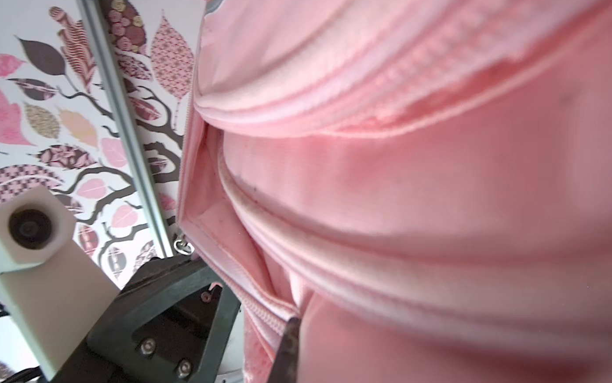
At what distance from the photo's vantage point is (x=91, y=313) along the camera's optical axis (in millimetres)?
174

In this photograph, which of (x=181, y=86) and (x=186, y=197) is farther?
(x=181, y=86)

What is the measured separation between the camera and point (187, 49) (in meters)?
0.637

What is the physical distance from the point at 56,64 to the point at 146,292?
0.657 metres

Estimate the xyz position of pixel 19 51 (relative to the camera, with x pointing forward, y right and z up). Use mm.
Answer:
(565, -544, 250)

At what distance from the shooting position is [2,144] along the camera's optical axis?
590mm

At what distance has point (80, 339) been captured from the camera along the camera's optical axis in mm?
165

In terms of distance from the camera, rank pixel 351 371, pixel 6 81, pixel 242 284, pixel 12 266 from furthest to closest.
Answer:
pixel 6 81 > pixel 12 266 > pixel 242 284 > pixel 351 371

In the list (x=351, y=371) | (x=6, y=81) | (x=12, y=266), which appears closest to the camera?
(x=351, y=371)

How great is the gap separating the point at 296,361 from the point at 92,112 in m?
0.719

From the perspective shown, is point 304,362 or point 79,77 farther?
point 79,77

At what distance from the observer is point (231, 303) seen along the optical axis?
16.1cm

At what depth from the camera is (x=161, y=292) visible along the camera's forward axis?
0.152 metres

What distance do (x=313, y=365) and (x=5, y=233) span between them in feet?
0.528

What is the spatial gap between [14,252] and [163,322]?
0.244 feet

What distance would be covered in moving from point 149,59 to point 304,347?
2.306ft

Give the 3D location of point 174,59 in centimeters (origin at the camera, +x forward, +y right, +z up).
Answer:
(63.4, -28.4, 26.8)

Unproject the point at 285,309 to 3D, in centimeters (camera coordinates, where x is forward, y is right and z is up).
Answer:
(10.0, -0.7, -3.5)

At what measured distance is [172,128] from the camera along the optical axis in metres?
0.662

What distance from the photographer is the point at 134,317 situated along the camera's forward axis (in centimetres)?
15.2

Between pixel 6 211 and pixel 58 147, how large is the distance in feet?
1.959

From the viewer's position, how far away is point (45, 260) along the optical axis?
0.509 feet
